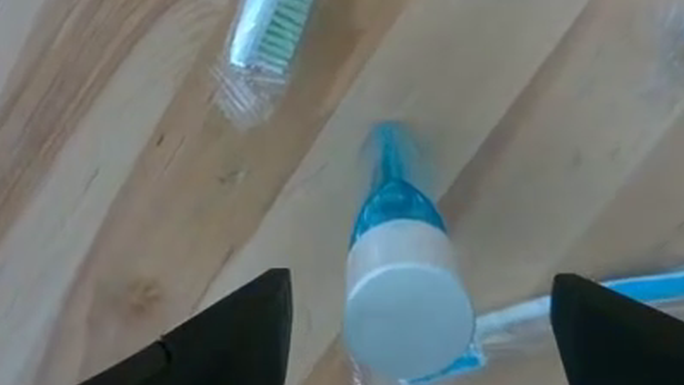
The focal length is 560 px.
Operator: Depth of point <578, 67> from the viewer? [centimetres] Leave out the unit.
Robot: 19.5
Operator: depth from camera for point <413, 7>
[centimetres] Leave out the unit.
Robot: 18.7
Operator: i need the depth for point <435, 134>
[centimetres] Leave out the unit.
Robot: 19.8
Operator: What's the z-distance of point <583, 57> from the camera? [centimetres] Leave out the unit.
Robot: 19.4
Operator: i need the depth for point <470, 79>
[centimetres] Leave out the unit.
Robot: 19.4
